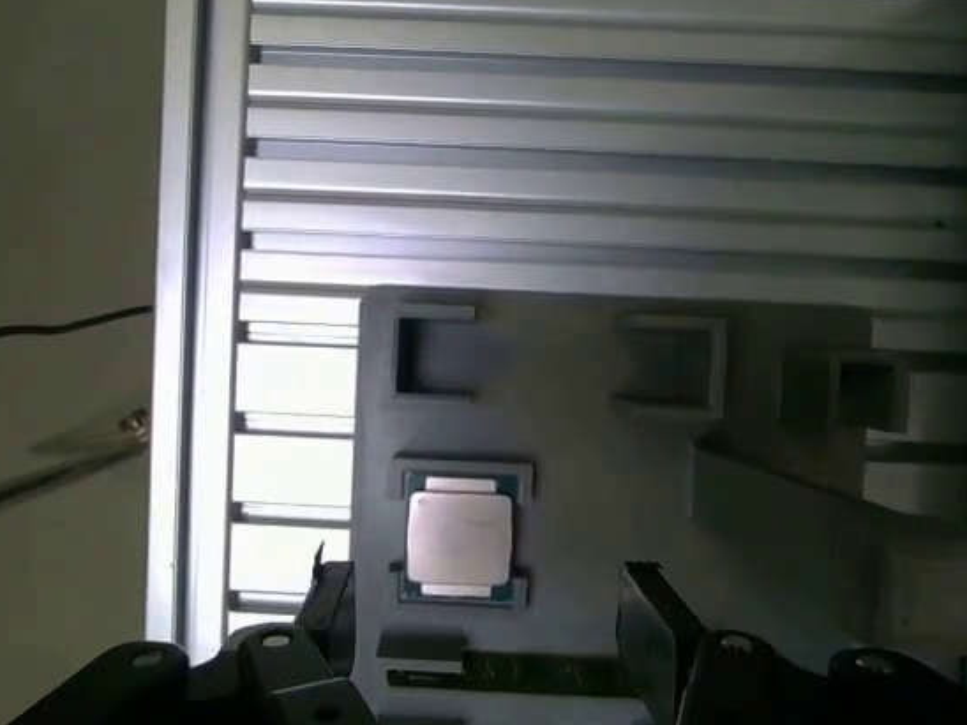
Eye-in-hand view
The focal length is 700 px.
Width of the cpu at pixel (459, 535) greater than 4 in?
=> No.
